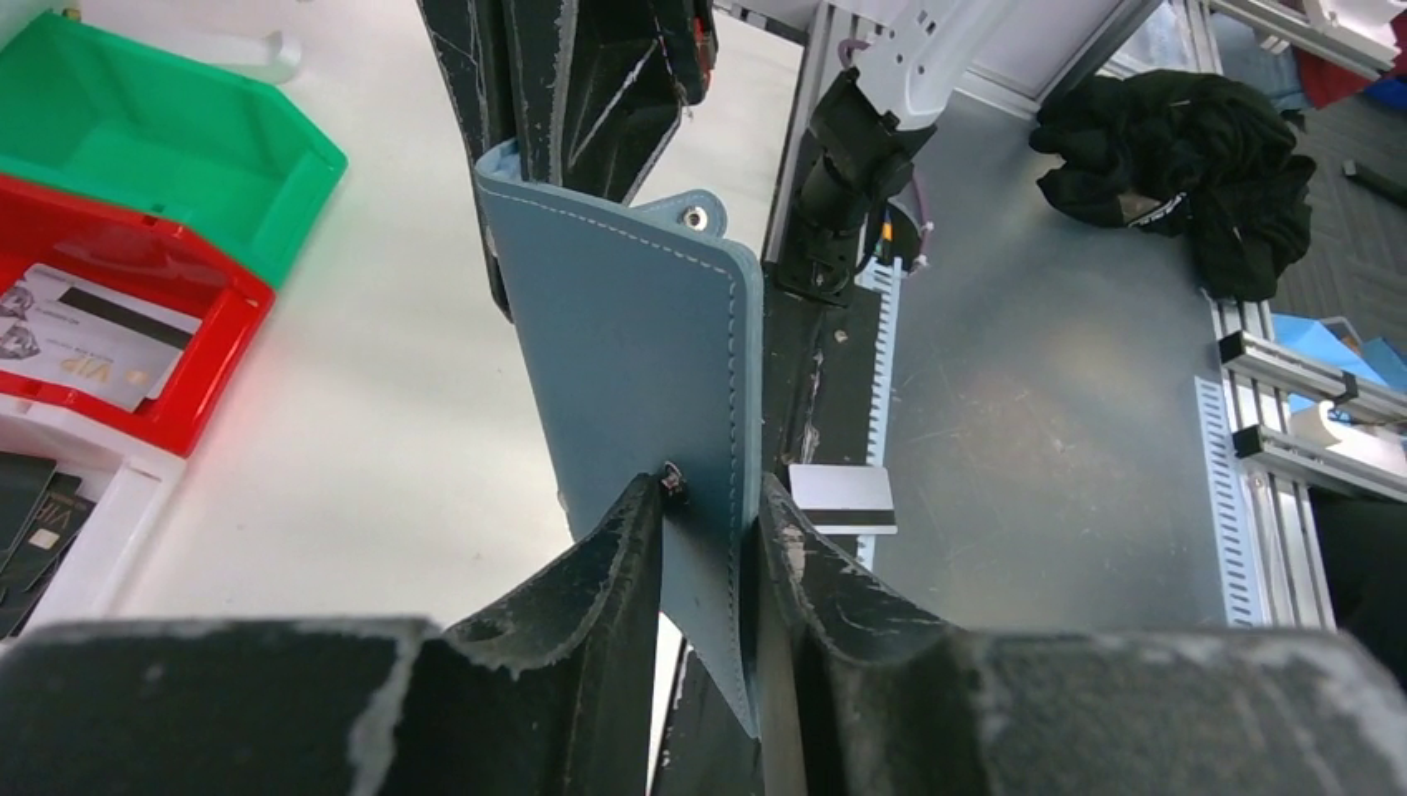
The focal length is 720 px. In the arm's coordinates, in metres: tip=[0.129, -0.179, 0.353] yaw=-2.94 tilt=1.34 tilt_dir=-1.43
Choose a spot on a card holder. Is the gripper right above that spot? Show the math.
Card holder: at (639, 340)
Spot straight below the gripper: (705, 489)
Error right in the image ≈ -0.019 m
Error up in the image ≈ 0.017 m
Image right, in the arm's axes = (cos(yaw), sin(yaw)) = (cos(-2.94), sin(-2.94)) = (-0.980, -0.200)
Image up, in the arm's axes = (-sin(yaw), cos(yaw)) = (0.200, -0.980)
Move = error right · image right + error up · image up = -0.019 · (-0.980, -0.200) + 0.017 · (0.200, -0.980) = (0.022, -0.013) m
Goal = tip + move = (0.129, -0.179) + (0.022, -0.013) = (0.151, -0.192) m
Distance to move = √(0.022² + (-0.013)²) = 0.026 m
Lined up (within 0.02 m)? 0.026 ≥ 0.02, so no
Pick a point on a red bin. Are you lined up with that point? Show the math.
Red bin: at (206, 390)
Spot straight below the gripper: (705, 489)
Error right in the image ≈ -0.232 m
Error up in the image ≈ 0.143 m
Image right, in the arm's axes = (cos(yaw), sin(yaw)) = (cos(-2.94), sin(-2.94)) = (-0.980, -0.200)
Image up, in the arm's axes = (-sin(yaw), cos(yaw)) = (0.200, -0.980)
Move = error right · image right + error up · image up = -0.232 · (-0.980, -0.200) + 0.143 · (0.200, -0.980) = (0.256, -0.094) m
Goal = tip + move = (0.129, -0.179) + (0.256, -0.094) = (0.385, -0.273) m
Distance to move = √(0.256² + (-0.094)²) = 0.273 m
Lined up (within 0.02 m)? 0.273 ≥ 0.02, so no
